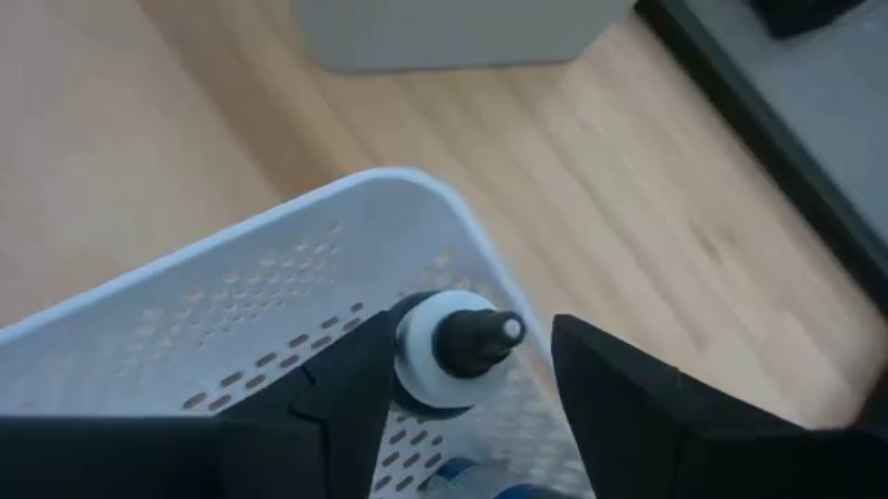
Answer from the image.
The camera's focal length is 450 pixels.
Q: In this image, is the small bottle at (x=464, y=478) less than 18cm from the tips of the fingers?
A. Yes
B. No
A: A. Yes
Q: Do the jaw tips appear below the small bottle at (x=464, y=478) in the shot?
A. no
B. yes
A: A. no
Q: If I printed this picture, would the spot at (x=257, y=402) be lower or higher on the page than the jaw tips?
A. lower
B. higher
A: A. lower
